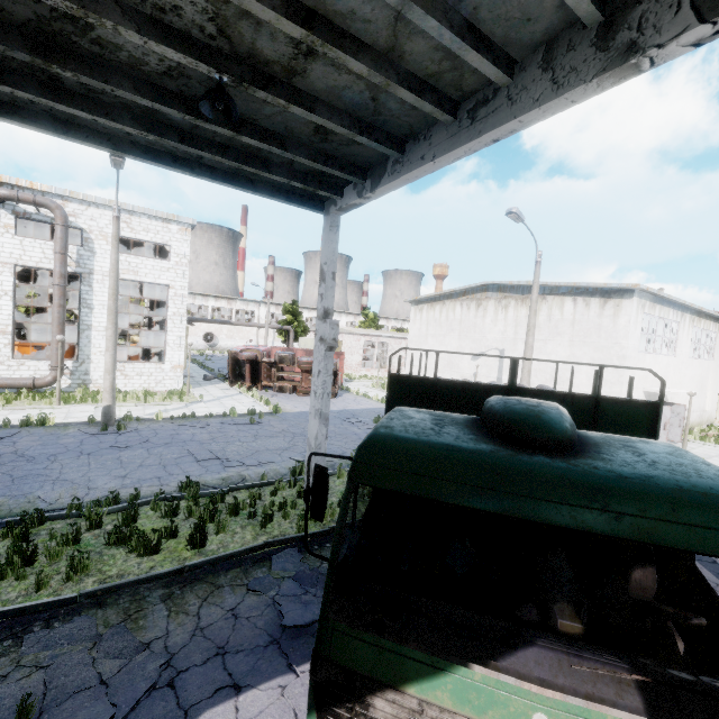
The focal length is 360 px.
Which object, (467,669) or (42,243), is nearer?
(467,669)

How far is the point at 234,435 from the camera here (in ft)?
49.4

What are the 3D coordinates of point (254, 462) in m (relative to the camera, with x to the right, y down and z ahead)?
(-3.53, 3.46, 12.09)

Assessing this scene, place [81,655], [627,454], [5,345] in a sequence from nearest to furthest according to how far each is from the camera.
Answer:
[627,454], [81,655], [5,345]

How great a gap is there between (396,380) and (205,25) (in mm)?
5232

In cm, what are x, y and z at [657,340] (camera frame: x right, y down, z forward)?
(3550, -221, 4278)

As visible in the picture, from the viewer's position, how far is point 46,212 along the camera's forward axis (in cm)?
1975

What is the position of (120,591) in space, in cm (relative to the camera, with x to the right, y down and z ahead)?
(-394, 382, 593)

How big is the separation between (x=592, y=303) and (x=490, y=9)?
60.9 feet

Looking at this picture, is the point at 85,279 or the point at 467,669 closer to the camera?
the point at 467,669

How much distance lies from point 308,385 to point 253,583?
1989cm

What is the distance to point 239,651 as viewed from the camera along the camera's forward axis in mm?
5012

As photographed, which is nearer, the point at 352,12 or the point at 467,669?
the point at 467,669

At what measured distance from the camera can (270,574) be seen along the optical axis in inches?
261

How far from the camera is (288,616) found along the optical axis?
18.1 ft

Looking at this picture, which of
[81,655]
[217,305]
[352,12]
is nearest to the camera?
[352,12]

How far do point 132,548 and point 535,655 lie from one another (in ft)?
24.3

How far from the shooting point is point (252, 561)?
22.9ft

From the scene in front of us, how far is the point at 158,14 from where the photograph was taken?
446cm

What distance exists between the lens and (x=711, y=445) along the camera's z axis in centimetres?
2041

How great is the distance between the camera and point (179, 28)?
4656 millimetres

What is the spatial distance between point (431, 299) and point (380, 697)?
93.1 feet

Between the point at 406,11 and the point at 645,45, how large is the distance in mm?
2520
